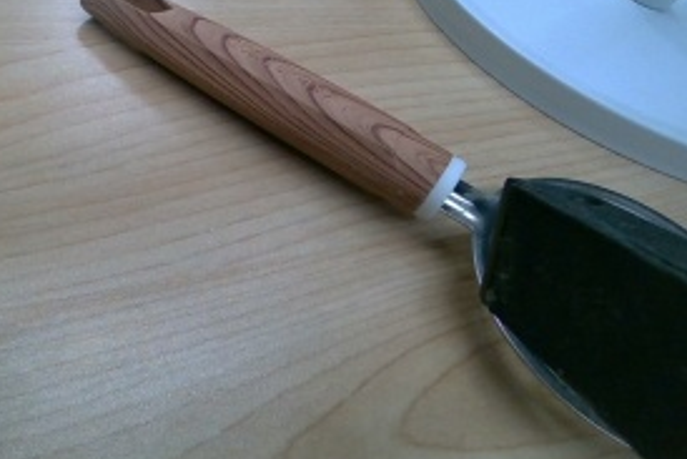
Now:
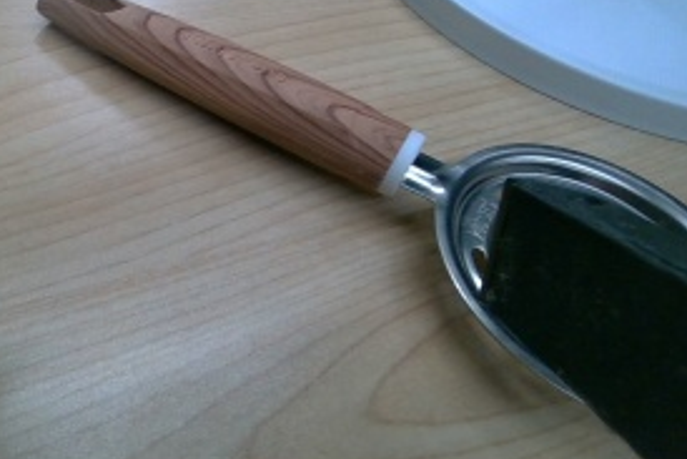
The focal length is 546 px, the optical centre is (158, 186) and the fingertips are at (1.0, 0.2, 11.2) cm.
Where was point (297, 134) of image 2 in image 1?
[338, 150]
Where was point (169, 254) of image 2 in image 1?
[206, 260]
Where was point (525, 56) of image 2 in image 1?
[557, 91]
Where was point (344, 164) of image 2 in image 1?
[384, 184]
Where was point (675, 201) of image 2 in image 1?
out of view
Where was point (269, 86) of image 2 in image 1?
[314, 100]
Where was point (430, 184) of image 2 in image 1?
[465, 210]
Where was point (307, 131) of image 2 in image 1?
[349, 148]
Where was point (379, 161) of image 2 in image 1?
[421, 184]
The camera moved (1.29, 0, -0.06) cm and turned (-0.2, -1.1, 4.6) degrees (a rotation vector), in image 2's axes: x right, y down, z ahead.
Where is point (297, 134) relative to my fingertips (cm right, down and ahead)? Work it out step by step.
Same point in image 1: (338, 150)
Lens distortion: small
Corrected for the turn = (338, 150) rotated by (0.2, 1.1, -4.6) degrees = (346, 133)
Shift in x = 346 - 297 = 49 px
Pixels from centre = 346 - 158 = 188 px
Depth = (focal length * move right - pixels from centre * move ahead) / shift = (546 * 1.29 - 188 * (-0.06)) / 49 = (704.34 - (-11.28)) / 49 = 715.62 / 49 = 14.6 cm
Right of the camera = (x - centre x) * depth / focal length = (297 - 158) * 14.6 / 546 = 3.7 cm
Down from the camera = (y - centre y) * depth / focal length = (134 - 186) * 14.6 / 546 = -1.4 cm
Offset = (right, down, depth) - fingertips = (3.7, -1.4, 14.6) - (1.0, 0.2, 11.2) = (2.7, -1.6, 3.4) cm
Between the fingers? no
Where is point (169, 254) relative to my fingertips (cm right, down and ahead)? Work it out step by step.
Same point in image 1: (206, 260)
Lens distortion: small
Corrected for the turn = (206, 260) rotated by (0.2, 1.1, -4.6) degrees = (222, 254)
Shift in x = 222 - 169 = 53 px
Pixels from centre = 222 - 158 = 64 px
Depth = (focal length * move right - pixels from centre * move ahead) / shift = (546 * 1.29 - 64 * (-0.06)) / 53 = (704.34 - (-3.84)) / 53 = 708.18 / 53 = 13.4 cm
Right of the camera = (x - centre x) * depth / focal length = (169 - 158) * 13.4 / 546 = 0.3 cm
Down from the camera = (y - centre y) * depth / focal length = (254 - 186) * 13.4 / 546 = 1.7 cm
Offset = (right, down, depth) - fingertips = (0.3, 1.7, 13.4) - (1.0, 0.2, 11.2) = (-0.7, 1.5, 2.2) cm
Between the fingers? no
